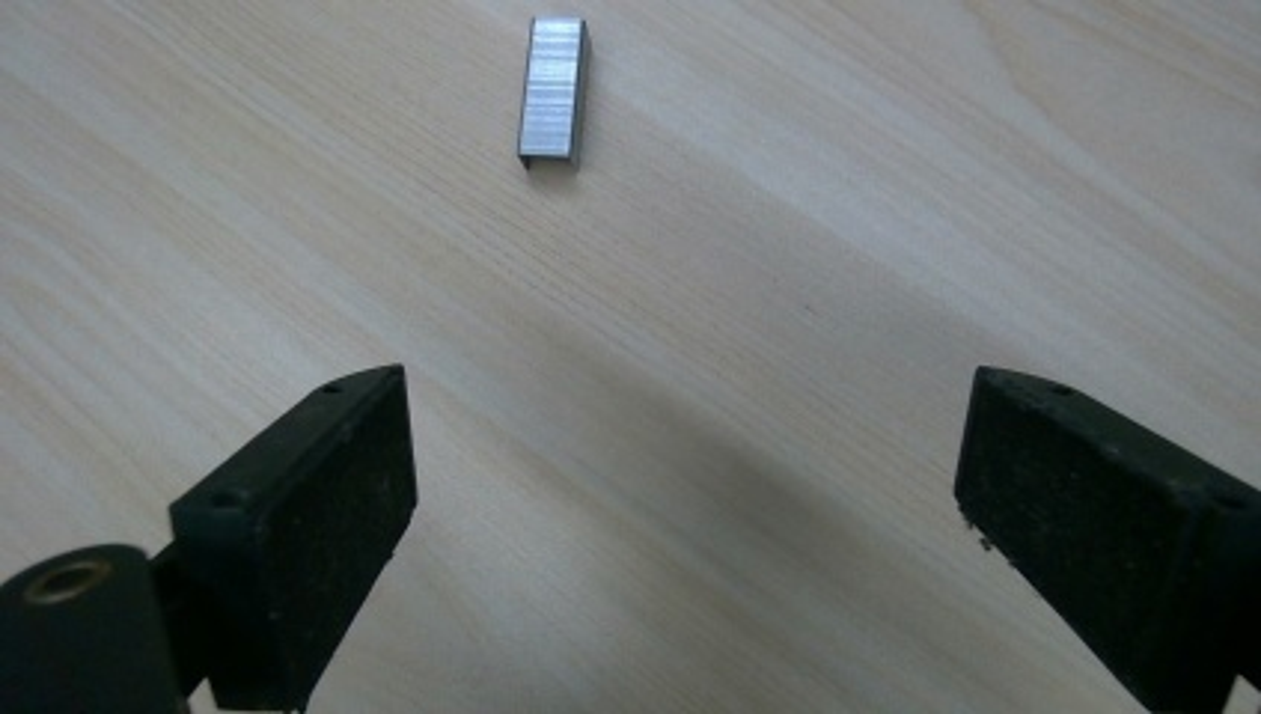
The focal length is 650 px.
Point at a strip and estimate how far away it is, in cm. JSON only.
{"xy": [551, 87], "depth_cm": 14.7}
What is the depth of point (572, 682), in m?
0.142
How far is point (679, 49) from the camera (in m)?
0.157
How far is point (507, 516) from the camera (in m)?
0.147
